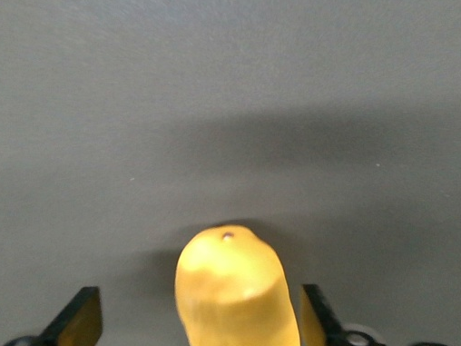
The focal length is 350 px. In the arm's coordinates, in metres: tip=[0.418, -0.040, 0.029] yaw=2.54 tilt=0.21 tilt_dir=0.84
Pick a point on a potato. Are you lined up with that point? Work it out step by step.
Potato: at (234, 305)
Spot straight below the gripper: (202, 309)
Gap right in the image ≈ 0.015 m
Gap up in the image ≈ 0.008 m
Image right, in the arm's axes = (cos(yaw), sin(yaw)) = (cos(2.54), sin(2.54)) = (-0.824, 0.566)
Image up, in the arm's axes = (-sin(yaw), cos(yaw)) = (-0.566, -0.824)
Move = gap right * image right + gap up * image up = 0.015 * (-0.824, 0.566) + 0.008 * (-0.566, -0.824) = (-0.017, 0.002) m
Goal = tip + move = (0.418, -0.040) + (-0.017, 0.002) = (0.401, -0.038) m
Distance to move = sqrt((-0.017)^2 + 0.002^2) = 0.017 m
Lined up (within 0.02 m)? 0.017 < 0.02, so yes
